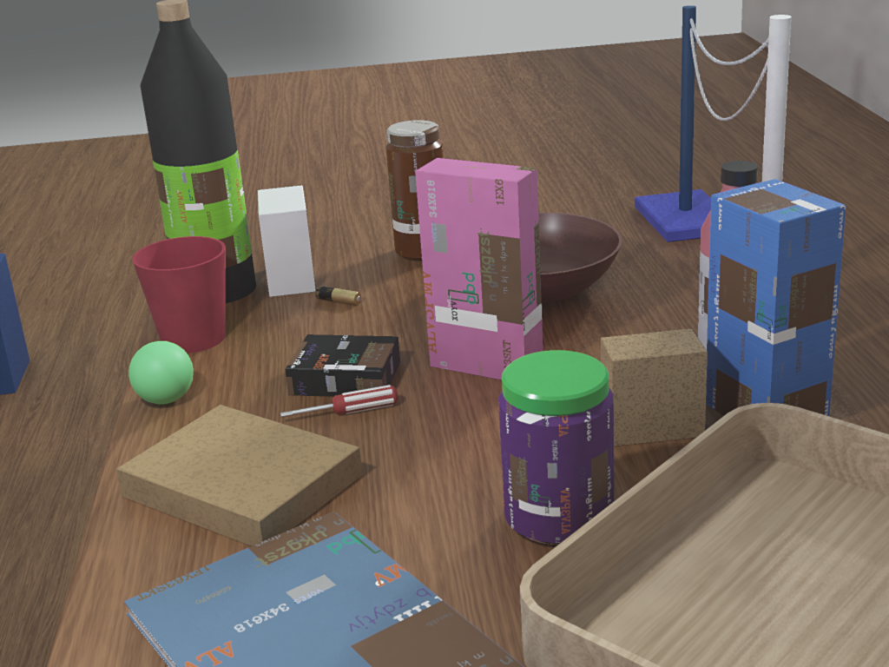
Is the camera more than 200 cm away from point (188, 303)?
No.
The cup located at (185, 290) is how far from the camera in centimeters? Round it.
118 cm.
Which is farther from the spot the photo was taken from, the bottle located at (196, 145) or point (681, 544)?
The bottle located at (196, 145).
